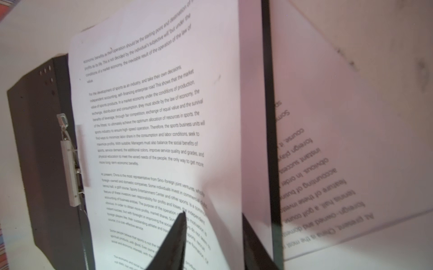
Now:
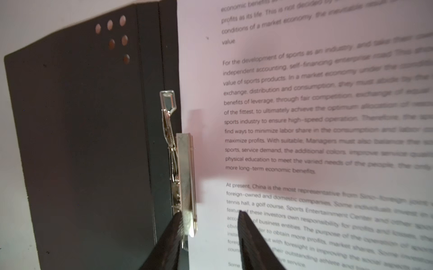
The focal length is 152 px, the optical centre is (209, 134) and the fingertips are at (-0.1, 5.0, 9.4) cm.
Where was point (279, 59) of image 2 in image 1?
[113, 91]
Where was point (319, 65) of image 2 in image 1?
[129, 94]
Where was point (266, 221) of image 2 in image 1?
[122, 198]
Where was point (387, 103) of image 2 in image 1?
[158, 117]
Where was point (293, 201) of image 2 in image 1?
[132, 184]
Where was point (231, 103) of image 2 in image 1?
[96, 120]
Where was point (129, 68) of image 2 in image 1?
[55, 99]
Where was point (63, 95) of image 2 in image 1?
[30, 117]
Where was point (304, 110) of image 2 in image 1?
[127, 123]
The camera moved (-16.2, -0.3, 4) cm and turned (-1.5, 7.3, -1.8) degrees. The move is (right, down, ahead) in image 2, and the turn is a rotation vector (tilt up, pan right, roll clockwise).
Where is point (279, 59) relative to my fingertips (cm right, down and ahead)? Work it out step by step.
Match in image 1: (113, 91)
Lens distortion: small
Without the rotation = (113, 91) rotated by (1.5, -7.3, 1.8) degrees = (84, 79)
Disparity in x = 84 − 279 = -195 px
Pixels from centre = 84 − 209 = -125 px
Depth = (focal length × move right − pixels from centre × move ahead) ÷ disparity = (152 × (-16.2) − (-125) × 4) ÷ (-195) = (-2462.4 − (-500)) ÷ (-195) = -1962.4 ÷ (-195) = 10.1 cm
Right of the camera ≈ 4.7 cm
Down from the camera ≈ -4.7 cm
Offset = (right, down, depth) − fingertips = (4.7, -4.7, 10.1) − (-0.1, 5.0, 9.4) = (4.8, -9.7, 0.7) cm
If I closed now, would that point be between the fingertips? no
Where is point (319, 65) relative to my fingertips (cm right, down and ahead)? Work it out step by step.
Match in image 1: (129, 94)
Lens distortion: small
Without the rotation = (129, 94) rotated by (1.5, -7.3, 1.8) degrees = (103, 83)
Disparity in x = 103 − 319 = -216 px
Pixels from centre = 103 − 209 = -106 px
Depth = (focal length × move right − pixels from centre × move ahead) ÷ disparity = (152 × (-16.2) − (-106) × 4) ÷ (-216) = (-2462.4 − (-424)) ÷ (-216) = -2038.4 ÷ (-216) = 9.4 cm
Right of the camera ≈ 6.9 cm
Down from the camera ≈ -4.1 cm
Offset = (right, down, depth) − fingertips = (6.9, -4.1, 9.4) − (-0.1, 5.0, 9.4) = (7.0, -9.1, 0.0) cm
If I closed now, would that point be between the fingertips? no
